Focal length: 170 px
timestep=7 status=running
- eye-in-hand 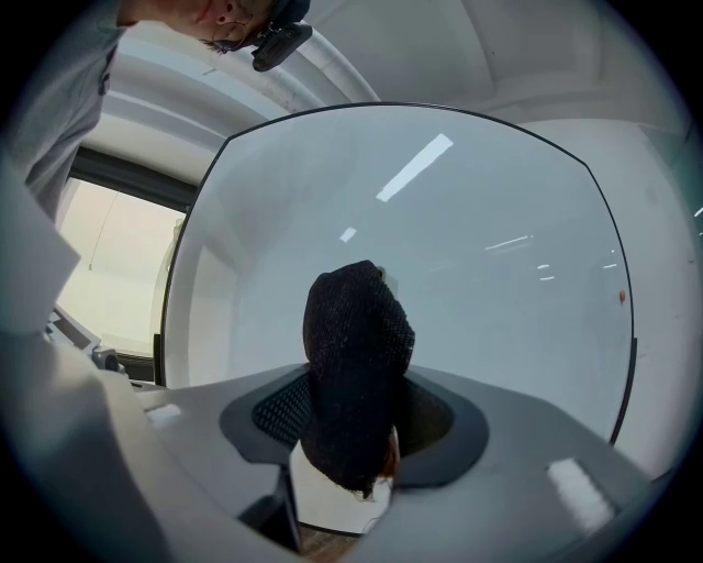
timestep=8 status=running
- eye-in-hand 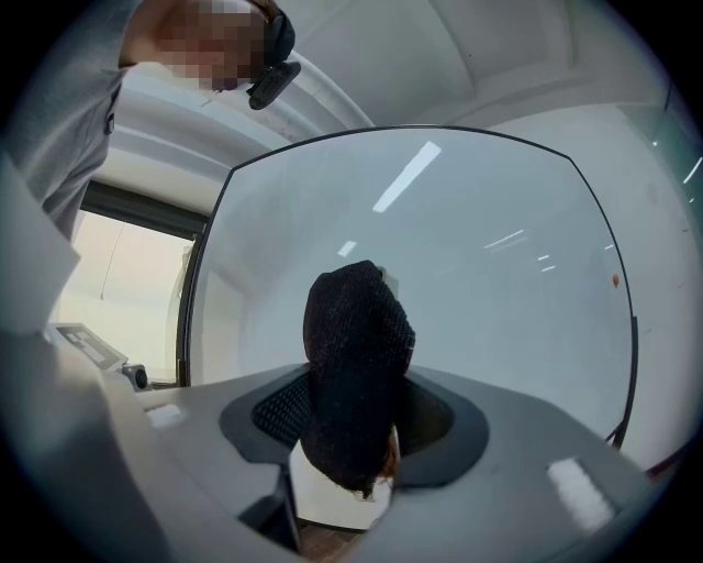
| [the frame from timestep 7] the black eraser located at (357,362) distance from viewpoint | 8.0 cm |
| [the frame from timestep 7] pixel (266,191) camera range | 25.4 cm |
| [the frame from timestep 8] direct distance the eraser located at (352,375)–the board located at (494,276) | 26.2 cm |
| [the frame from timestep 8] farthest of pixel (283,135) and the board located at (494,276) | Pixel (283,135) |
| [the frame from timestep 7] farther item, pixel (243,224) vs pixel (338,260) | Pixel (243,224) |
